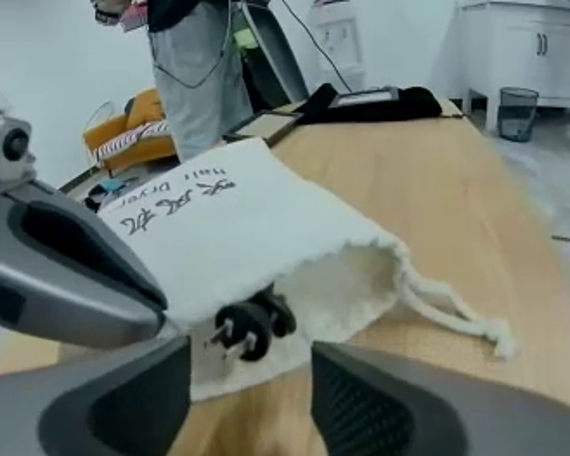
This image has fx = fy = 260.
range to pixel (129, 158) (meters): 1.803
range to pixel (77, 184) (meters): 2.246
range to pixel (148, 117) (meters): 1.894
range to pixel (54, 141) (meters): 2.082
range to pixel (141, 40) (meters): 1.744
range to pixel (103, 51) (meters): 1.810
